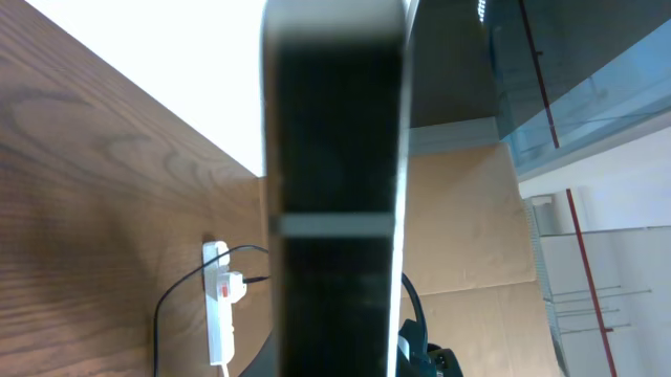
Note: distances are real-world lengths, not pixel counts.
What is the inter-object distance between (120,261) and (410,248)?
0.767m

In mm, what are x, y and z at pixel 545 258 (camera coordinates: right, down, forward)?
(1901, 636, 3112)

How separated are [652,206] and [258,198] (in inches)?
122.42

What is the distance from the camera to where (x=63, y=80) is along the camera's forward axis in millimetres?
331

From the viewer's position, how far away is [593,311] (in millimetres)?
2977

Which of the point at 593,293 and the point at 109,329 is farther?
the point at 593,293

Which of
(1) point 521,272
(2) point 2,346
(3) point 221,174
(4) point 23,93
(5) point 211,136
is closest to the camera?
(2) point 2,346

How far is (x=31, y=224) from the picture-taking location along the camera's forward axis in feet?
0.912

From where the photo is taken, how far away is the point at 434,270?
3.199ft

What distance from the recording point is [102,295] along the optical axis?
34.5 centimetres

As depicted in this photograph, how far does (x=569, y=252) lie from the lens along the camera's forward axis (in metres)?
3.081

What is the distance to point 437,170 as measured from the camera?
40.63 inches

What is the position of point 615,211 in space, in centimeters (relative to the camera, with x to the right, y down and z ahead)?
(231.6, 18.4, 281.9)

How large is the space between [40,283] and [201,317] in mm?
316

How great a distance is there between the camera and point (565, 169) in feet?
6.818

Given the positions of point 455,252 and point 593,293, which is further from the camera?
point 593,293

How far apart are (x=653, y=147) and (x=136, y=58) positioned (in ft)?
6.226

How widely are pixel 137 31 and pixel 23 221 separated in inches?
8.38

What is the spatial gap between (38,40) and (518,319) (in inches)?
43.74

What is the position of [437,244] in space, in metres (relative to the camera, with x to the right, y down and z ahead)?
(0.286, 0.161, 0.989)

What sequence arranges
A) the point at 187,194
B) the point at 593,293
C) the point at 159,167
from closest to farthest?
1. the point at 159,167
2. the point at 187,194
3. the point at 593,293

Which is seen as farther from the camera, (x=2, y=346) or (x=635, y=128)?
(x=635, y=128)

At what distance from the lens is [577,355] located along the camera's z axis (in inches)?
116.15
